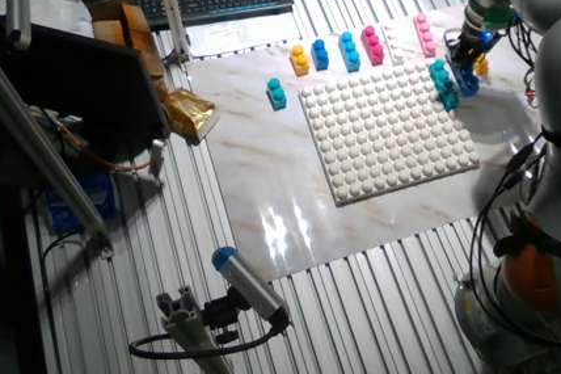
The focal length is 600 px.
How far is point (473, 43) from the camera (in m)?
1.37
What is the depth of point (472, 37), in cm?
133.7
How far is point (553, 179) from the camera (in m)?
0.92
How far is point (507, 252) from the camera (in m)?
0.99
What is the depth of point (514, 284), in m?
0.97
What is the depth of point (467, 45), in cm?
138.1
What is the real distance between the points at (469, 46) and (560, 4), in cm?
45.1
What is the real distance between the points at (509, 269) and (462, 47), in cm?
60.3
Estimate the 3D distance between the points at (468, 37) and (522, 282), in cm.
59.8
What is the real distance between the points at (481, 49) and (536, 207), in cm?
55.3
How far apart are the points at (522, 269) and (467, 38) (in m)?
0.59
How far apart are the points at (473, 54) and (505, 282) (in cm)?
64.1
